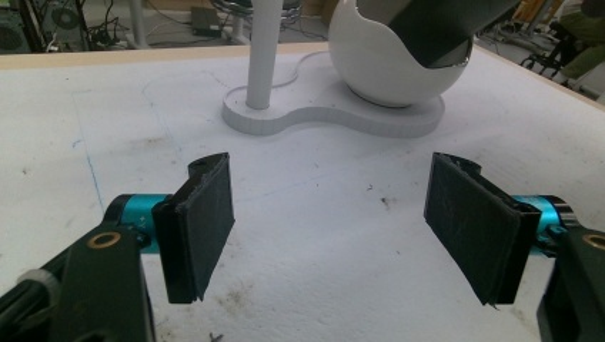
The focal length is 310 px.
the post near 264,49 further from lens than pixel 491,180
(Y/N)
N
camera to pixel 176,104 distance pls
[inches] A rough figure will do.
11 inches
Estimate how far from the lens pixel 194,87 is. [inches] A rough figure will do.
12 inches
